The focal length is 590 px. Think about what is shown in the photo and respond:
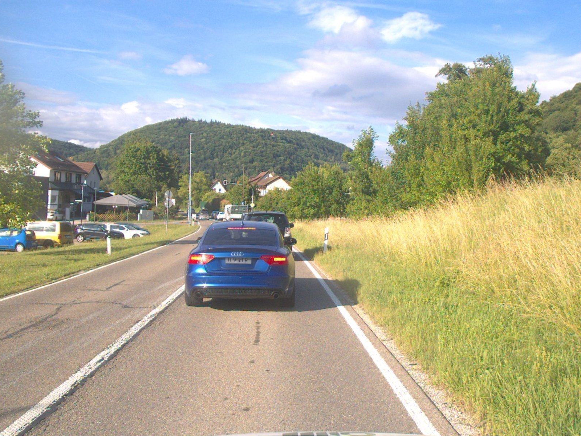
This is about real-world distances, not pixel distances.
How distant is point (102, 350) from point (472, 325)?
4203mm

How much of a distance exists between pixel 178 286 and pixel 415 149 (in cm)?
1889

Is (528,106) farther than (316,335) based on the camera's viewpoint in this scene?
Yes

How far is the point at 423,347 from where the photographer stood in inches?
260

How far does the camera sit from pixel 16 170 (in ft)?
80.7

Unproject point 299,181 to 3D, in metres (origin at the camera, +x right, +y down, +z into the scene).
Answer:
(0.95, -3.69, 63.07)

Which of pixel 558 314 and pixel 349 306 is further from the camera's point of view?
pixel 349 306

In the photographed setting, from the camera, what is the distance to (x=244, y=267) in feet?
29.2

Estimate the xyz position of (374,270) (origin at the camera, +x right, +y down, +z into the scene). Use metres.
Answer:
(1.96, 1.17, 13.63)

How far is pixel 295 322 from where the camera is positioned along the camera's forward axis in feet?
27.6

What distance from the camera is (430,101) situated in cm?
3570

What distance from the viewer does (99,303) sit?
9890 millimetres

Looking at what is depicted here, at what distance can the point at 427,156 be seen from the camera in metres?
26.2

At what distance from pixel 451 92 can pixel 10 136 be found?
23742 mm

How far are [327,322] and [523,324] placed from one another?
2644 millimetres

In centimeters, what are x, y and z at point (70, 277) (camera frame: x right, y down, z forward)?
(-540, 138, 1447)

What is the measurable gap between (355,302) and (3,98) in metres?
20.2

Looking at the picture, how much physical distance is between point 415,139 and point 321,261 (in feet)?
40.3

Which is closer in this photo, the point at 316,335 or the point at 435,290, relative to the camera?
the point at 316,335

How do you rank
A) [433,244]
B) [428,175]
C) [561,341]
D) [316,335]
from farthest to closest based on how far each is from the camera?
[428,175] → [433,244] → [316,335] → [561,341]

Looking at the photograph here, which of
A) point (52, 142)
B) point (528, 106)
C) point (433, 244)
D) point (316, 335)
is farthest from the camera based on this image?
point (528, 106)

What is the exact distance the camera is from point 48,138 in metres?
24.6

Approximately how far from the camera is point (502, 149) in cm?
2867
